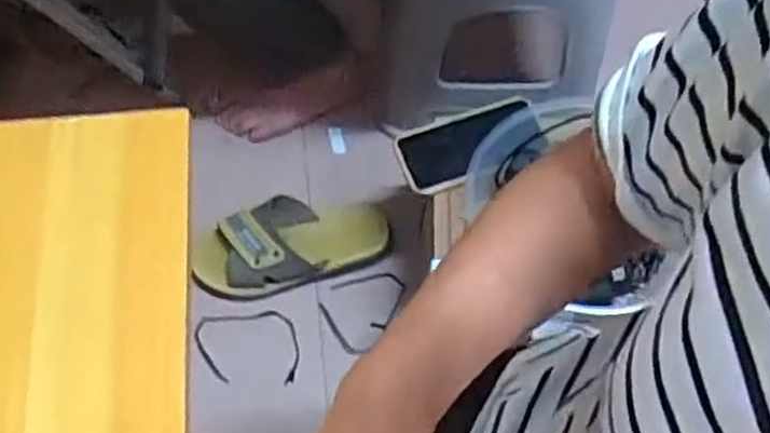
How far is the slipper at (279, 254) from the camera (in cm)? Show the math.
Edges: (190, 274), (388, 218)
True size parallel to the image plane ≈ 26.8 cm
Apparent size = √((388 - 190)² + (274 - 218)²) = 206 px
Focal length ≈ 780 px
Depth = focal length × true size / apparent size = 780 × 26.8 / 206 = 101.5 cm
